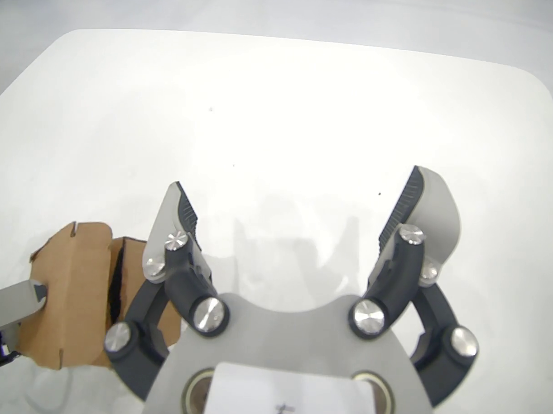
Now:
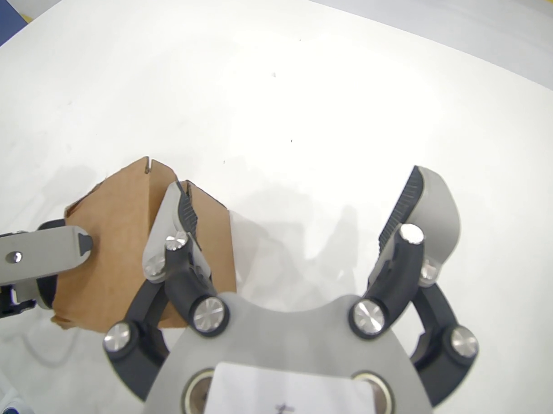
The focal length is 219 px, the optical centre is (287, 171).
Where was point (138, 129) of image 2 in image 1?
[97, 185]
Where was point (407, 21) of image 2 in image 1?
[350, 22]
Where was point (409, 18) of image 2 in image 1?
[351, 19]
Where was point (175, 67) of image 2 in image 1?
[122, 121]
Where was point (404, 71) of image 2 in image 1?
[323, 77]
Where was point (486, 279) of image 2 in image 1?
hidden
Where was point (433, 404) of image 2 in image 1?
on the gripper
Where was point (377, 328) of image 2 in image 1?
on the gripper
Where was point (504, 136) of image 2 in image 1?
[421, 113]
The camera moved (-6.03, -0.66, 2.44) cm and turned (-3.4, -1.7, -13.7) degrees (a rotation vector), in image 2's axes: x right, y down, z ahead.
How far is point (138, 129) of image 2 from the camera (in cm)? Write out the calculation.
In image 1: (97, 185)
Lens distortion: too large to triangulate
Estimated depth ~ 25.8 cm
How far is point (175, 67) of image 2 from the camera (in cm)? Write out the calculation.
In image 1: (122, 121)
Lens distortion: too large to triangulate
Estimated depth ~ 30.3 cm
